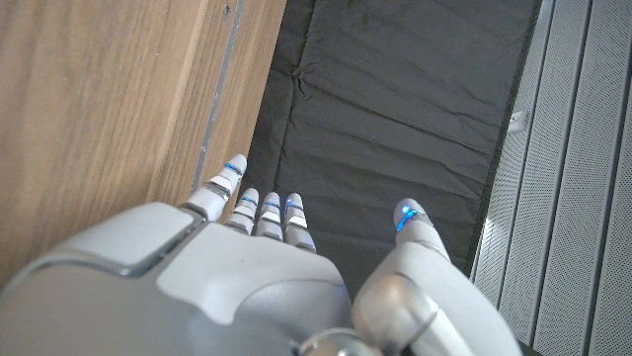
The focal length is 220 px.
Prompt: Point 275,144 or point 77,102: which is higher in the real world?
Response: Point 275,144

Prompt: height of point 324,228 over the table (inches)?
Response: 9.6 inches

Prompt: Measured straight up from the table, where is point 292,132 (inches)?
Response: 3.3 inches

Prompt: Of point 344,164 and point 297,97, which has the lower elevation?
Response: Point 297,97

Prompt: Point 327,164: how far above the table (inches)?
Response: 8.1 inches

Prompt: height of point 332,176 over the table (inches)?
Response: 9.1 inches

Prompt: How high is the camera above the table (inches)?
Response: 4.5 inches

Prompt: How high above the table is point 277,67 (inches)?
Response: 0.0 inches

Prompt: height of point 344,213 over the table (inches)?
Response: 11.7 inches

